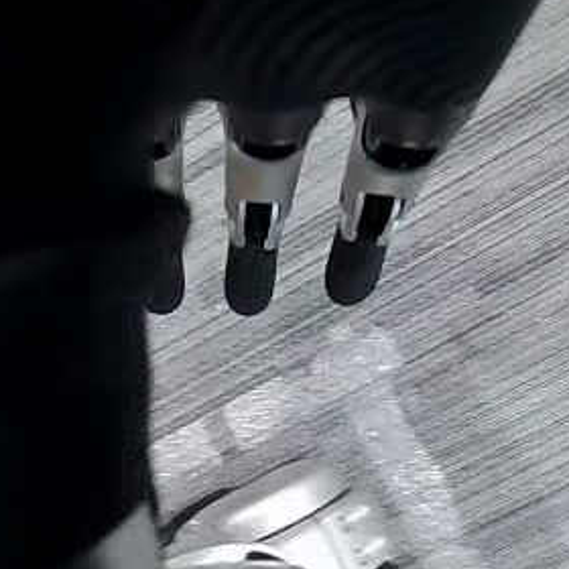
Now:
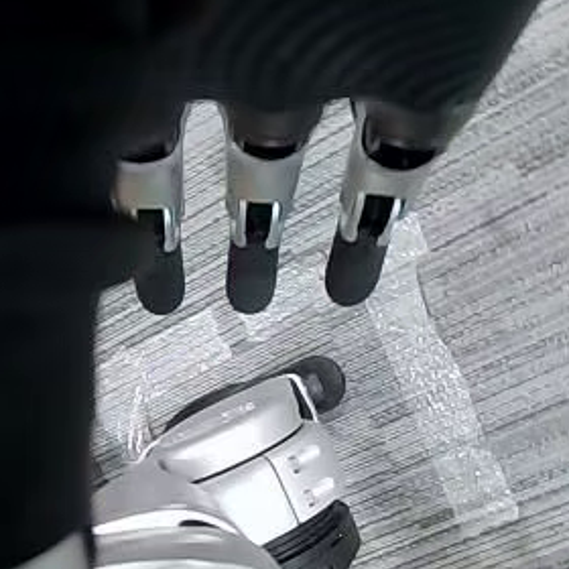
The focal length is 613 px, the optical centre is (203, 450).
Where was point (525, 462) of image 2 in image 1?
[509, 558]
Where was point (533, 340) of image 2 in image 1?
[506, 442]
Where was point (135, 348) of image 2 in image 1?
hidden
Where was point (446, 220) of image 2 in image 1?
[415, 337]
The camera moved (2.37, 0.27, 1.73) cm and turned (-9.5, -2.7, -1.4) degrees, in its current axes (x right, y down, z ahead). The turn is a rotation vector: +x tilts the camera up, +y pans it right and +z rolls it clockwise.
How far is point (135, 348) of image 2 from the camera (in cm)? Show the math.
Match in image 1: hidden, so can't triangulate
Depth by eye: about 67.4 cm
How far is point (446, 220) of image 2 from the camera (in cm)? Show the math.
Match in image 1: (415, 337)
Lens distortion: small
Corrected for the turn = (415, 337) rotated by (9.5, 2.7, 1.4) degrees = (463, 230)
Shift in x = 463 - 446 = 17 px
Pixels from centre = 463 - 203 = 260 px
Depth = (focal length * move right - pixels from centre * move ahead) / shift = (613 * 2.37 - 260 * 1.73) / 17 = (1452.81 - 449.8) / 17 = 1003.01 / 17 = 59.0 cm
